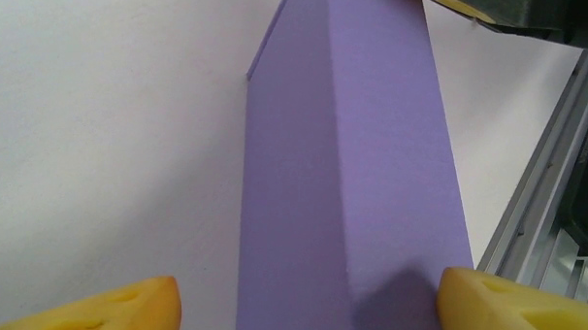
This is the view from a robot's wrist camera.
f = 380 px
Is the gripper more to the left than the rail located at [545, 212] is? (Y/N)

Y

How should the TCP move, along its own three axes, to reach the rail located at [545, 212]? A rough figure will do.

20 centimetres to the right; 10 centimetres down; 18 centimetres forward

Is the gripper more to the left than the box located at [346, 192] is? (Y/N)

Y

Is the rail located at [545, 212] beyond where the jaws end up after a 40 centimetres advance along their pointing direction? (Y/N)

N

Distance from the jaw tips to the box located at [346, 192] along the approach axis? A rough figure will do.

2 centimetres

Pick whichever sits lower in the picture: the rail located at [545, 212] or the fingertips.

the fingertips

